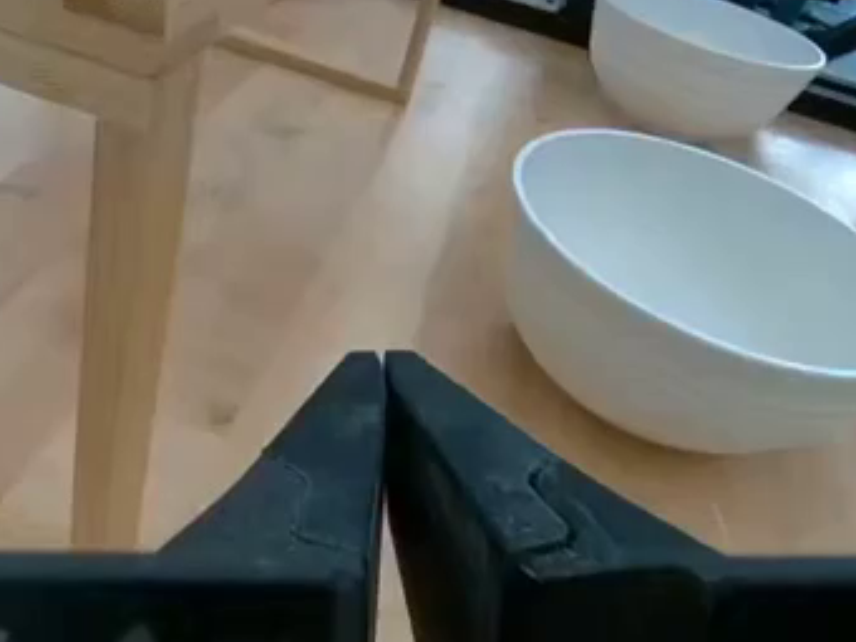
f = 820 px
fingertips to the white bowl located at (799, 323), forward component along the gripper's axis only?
About 182mm
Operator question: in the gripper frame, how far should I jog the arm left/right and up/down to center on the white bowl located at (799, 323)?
Right 172mm, down 71mm
